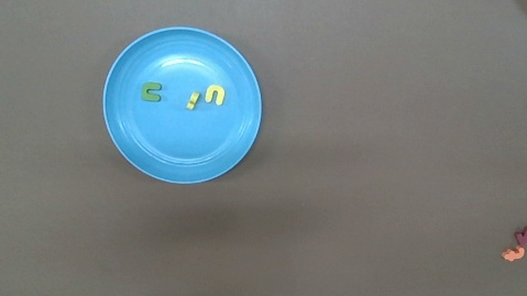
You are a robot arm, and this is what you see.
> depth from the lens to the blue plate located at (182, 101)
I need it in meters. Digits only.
0.553
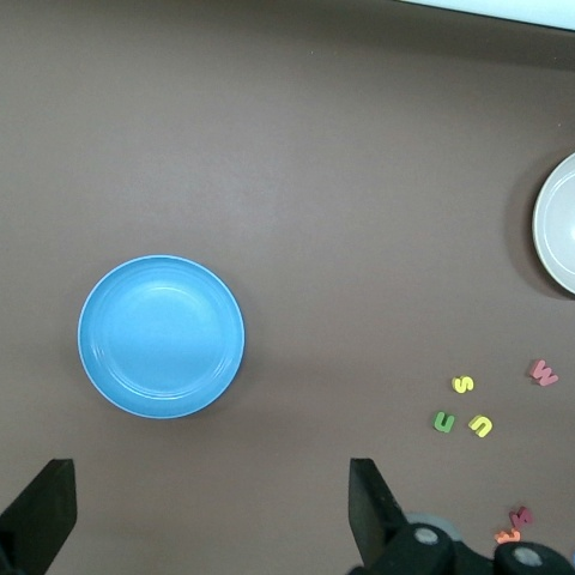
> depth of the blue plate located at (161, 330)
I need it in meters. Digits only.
0.573
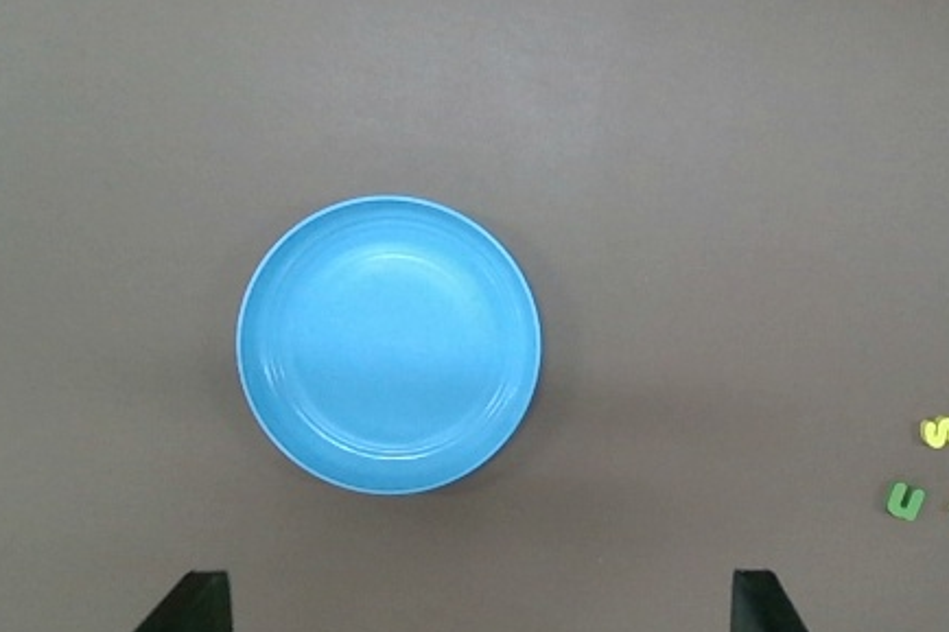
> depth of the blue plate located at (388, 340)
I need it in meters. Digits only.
0.573
